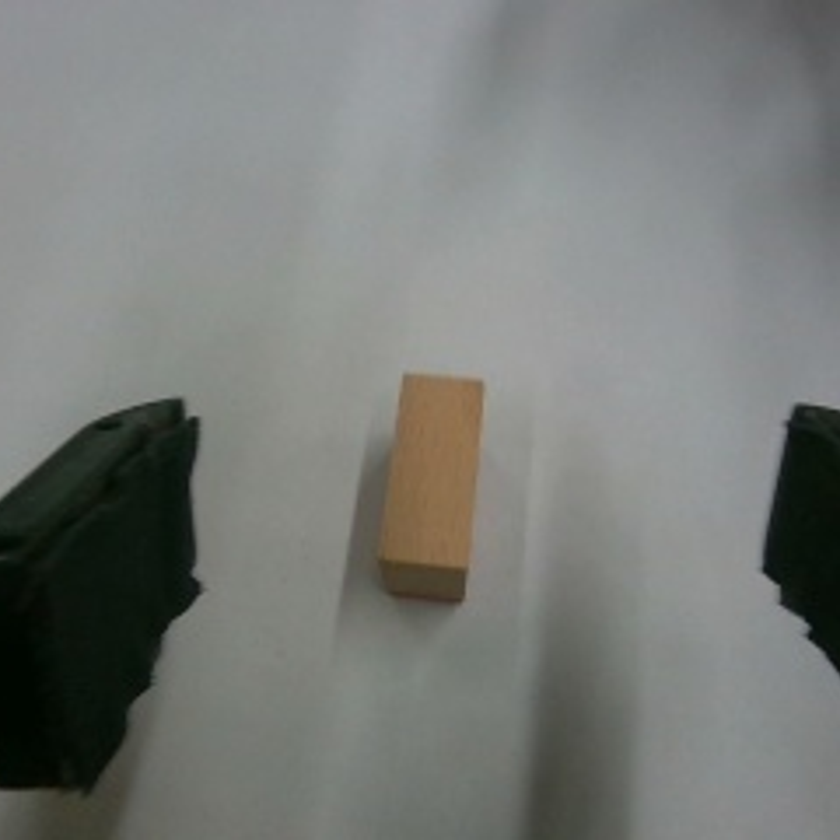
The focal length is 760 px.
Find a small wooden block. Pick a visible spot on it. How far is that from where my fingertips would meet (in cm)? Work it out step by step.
Where the fingertips would meet: pixel (477, 470), depth ≈ 11.4 cm
Small wooden block: pixel (442, 404), depth ≈ 13.4 cm
Forward = object depth - fingertip depth = 13.4 - 11.4 = 2.0 cm
Right of the fingertips ≈ -0.4 cm
Down from the fingertips ≈ -1.0 cm
Straight-line distance = √(forward² + right² + down²) = √(2.0² + (-0.4)² + (-1.0)²) = 2.3 cm
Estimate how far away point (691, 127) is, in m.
0.20
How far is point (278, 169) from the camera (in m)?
0.19
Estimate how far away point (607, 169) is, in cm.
19.1
